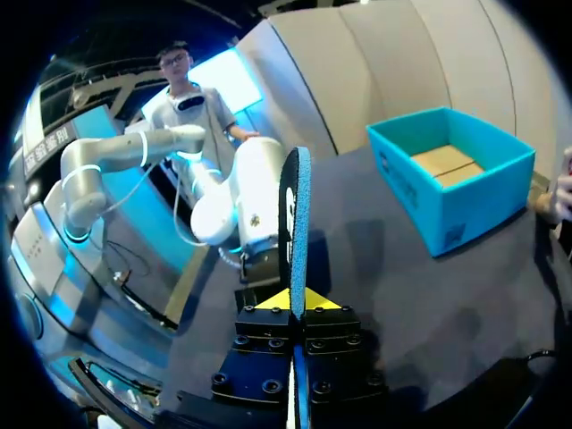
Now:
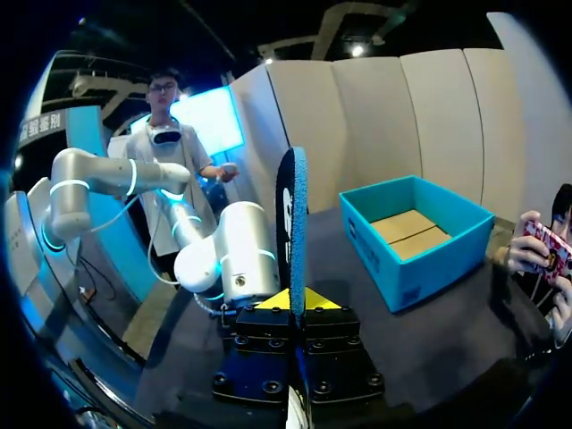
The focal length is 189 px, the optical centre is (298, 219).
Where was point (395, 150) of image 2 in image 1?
[422, 90]
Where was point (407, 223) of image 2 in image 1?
[444, 159]
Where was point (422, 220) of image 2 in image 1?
[459, 155]
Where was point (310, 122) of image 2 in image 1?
[328, 67]
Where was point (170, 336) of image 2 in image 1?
[198, 300]
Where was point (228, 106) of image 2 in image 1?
[239, 66]
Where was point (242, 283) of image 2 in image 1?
[257, 224]
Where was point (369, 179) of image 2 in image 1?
hidden
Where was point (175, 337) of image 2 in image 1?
[203, 300]
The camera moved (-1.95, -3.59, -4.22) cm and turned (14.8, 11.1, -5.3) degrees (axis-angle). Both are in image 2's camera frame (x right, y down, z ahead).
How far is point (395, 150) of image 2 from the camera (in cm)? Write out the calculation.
Same point in image 1: (422, 90)
Lens distortion: too large to triangulate
Estimated depth: about 177.1 cm
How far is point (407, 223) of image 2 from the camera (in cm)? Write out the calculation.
Same point in image 1: (444, 159)
Lens distortion: too large to triangulate
Estimated depth: about 56.4 cm
